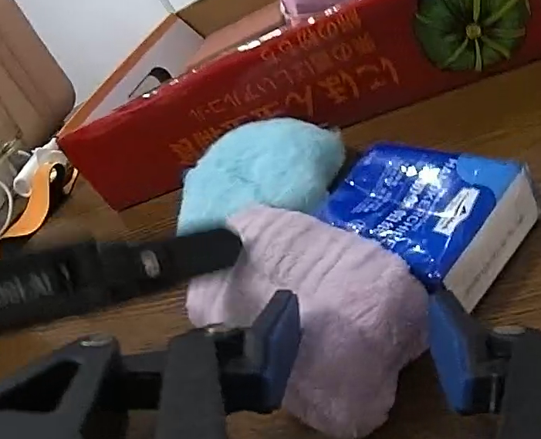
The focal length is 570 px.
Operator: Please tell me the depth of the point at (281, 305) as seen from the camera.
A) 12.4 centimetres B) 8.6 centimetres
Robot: A)
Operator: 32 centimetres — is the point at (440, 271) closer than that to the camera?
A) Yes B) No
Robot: A)
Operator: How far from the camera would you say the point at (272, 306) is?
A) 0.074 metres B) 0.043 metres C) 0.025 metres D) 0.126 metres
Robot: D)
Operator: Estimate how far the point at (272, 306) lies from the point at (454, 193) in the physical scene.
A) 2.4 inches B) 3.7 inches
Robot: B)
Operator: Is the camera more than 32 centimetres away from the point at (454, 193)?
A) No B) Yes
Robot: A)
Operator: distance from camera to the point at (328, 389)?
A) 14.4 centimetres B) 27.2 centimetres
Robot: A)
